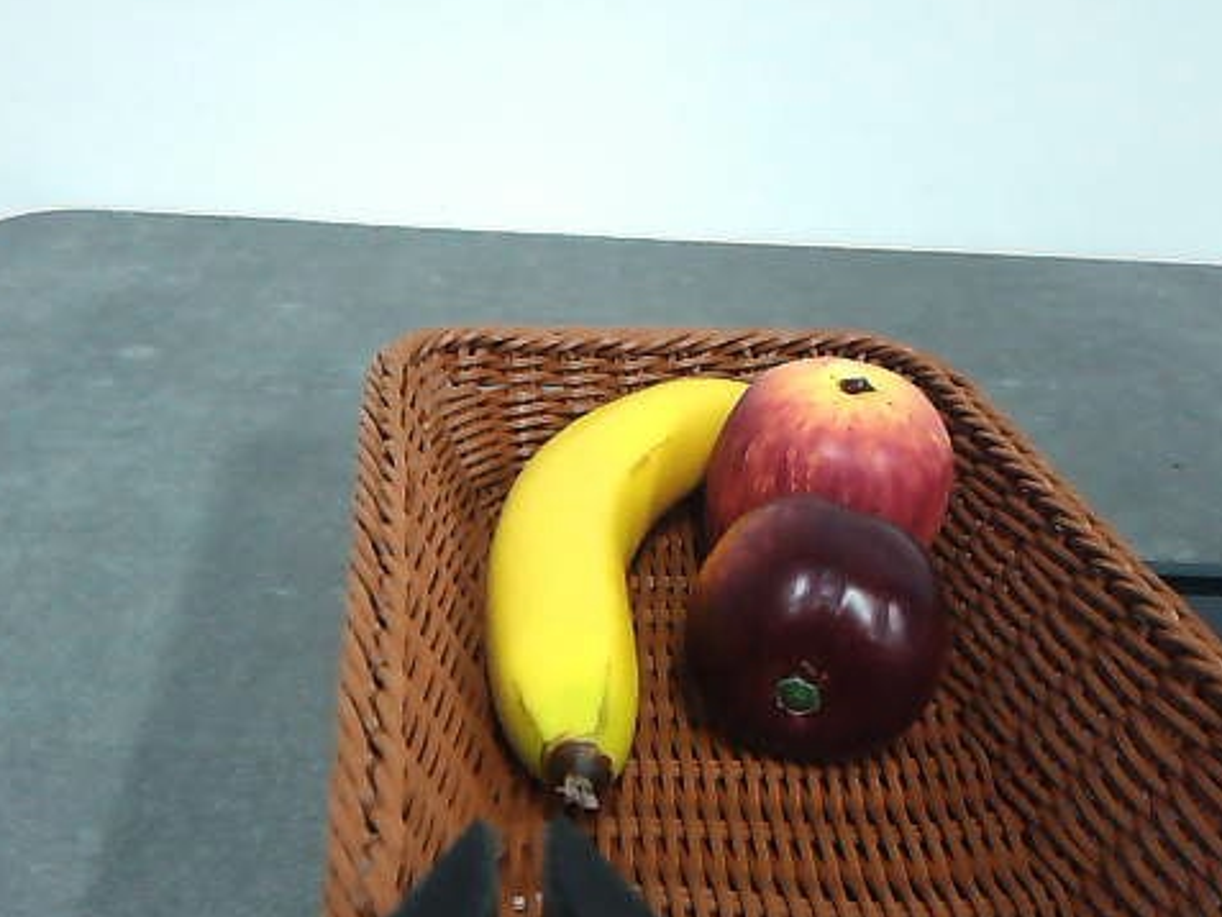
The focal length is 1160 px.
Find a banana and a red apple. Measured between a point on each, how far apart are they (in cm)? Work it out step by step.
Banana: pixel (580, 511), depth ~ 32.0 cm
Red apple: pixel (841, 431), depth ~ 31.9 cm
Offset across the image ~ 7.5 cm
Depth offset = 32.0 - 31.9 = 0.1 cm
Straight-line distance = sqrt(offset across the image**2 + depth offset**2) = sqrt(7.5**2 + 0.1**2) = 7.5 cm
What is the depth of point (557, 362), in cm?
39.6
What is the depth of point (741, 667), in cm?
28.1
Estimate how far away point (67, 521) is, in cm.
40.0
